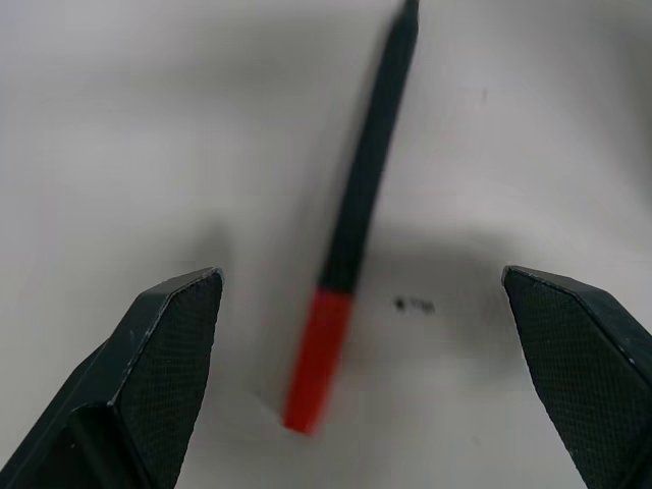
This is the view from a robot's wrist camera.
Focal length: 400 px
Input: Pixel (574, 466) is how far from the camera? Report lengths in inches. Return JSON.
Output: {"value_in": 3}
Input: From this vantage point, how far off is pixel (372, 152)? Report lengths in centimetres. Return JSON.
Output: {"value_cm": 11}
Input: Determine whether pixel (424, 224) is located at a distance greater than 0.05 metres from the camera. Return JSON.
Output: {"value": true}
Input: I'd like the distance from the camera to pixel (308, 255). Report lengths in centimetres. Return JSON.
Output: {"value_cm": 10}
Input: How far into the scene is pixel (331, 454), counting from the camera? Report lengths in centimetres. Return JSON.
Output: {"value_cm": 9}
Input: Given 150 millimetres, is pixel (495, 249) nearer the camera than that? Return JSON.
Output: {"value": true}
